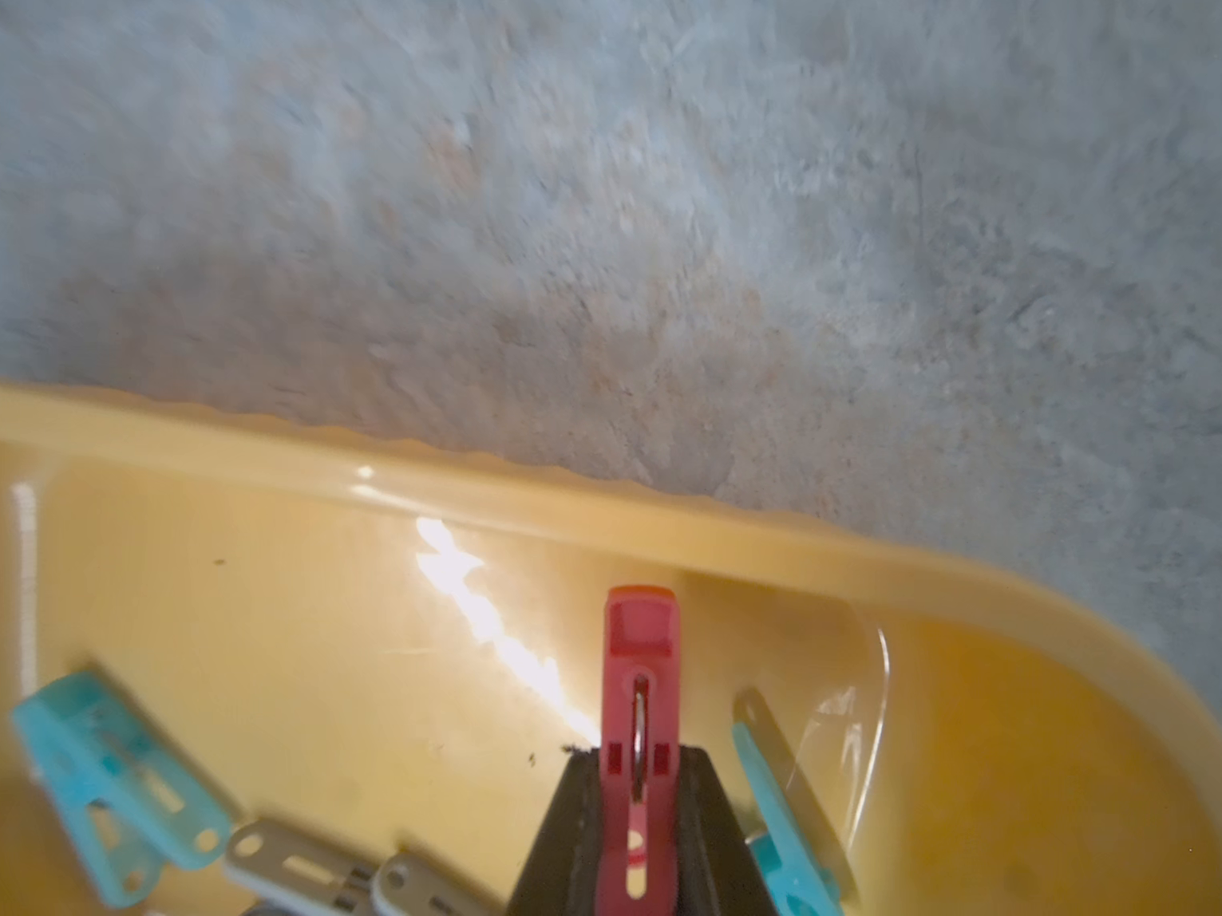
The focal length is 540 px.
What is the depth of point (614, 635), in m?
0.082
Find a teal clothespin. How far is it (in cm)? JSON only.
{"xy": [96, 754], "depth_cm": 12.8}
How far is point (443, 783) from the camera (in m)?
0.133
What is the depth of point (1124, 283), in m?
0.111
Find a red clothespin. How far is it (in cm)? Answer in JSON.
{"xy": [639, 714], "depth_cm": 8.0}
